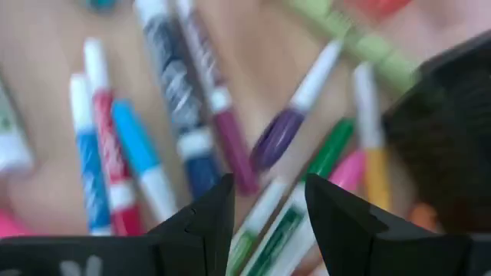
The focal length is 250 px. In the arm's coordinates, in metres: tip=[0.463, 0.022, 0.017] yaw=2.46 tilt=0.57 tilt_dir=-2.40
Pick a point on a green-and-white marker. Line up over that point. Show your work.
Green-and-white marker: at (288, 222)
Going straight down, the gripper lands at: (262, 184)
Gap right in the image ≈ 0.012 m
Gap up in the image ≈ -0.020 m
Image right, in the arm's axes = (cos(yaw), sin(yaw)) = (cos(2.46), sin(2.46)) = (-0.777, 0.630)
Image up, in the arm's axes = (-sin(yaw), cos(yaw)) = (-0.630, -0.777)
Move = gap right × image right + gap up × image up = 0.012 × (-0.777, 0.630) + (-0.020) × (-0.630, -0.777) = (0.003, 0.023) m
Target = tip + move = (0.463, 0.022) + (0.003, 0.023) = (0.466, 0.045) m
Distance to move = √(0.003² + 0.023²) = 0.023 m
Lined up already (within 0.02 m)? 0.023 ≥ 0.02, so no
